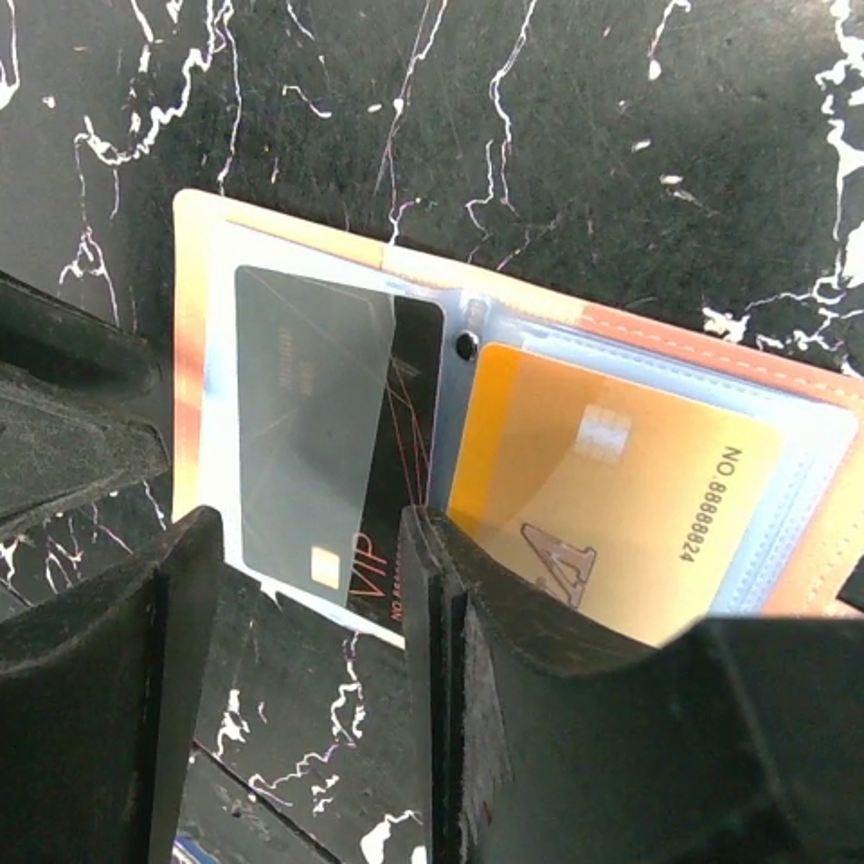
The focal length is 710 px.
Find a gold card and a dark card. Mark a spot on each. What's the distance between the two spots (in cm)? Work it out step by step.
Gold card: pixel (609, 486), depth ≈ 14.6 cm
Dark card: pixel (337, 359), depth ≈ 17.0 cm
Offset in the image plane ≈ 6.3 cm
Depth offset = 17.0 - 14.6 = 2.4 cm
Distance = √(offset in the image plane² + depth offset²) = √(6.3² + 2.4²) = 6.7 cm
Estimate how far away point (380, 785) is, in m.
0.223
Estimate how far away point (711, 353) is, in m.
0.127
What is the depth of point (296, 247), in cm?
16.5
